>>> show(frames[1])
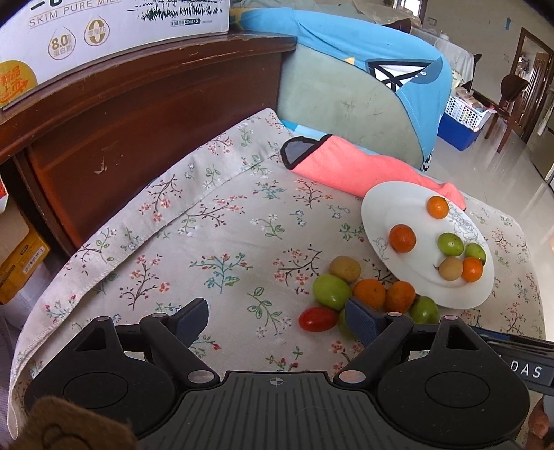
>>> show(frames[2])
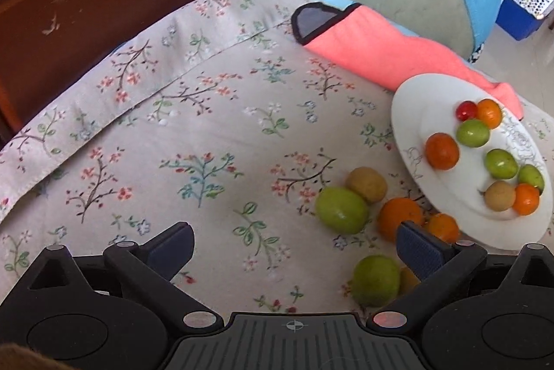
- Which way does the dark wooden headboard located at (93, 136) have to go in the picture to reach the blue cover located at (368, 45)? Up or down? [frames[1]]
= up
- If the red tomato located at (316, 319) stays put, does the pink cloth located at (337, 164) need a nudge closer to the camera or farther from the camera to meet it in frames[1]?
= closer
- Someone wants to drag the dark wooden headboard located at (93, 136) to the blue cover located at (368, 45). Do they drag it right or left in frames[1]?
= right
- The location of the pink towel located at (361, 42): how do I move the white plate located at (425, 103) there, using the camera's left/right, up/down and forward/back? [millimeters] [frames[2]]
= 60 to the left; 65 up; 18 forward
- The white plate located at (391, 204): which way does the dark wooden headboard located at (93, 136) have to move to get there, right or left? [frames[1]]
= right
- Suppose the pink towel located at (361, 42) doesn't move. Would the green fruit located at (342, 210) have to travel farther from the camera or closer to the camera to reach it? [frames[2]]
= farther
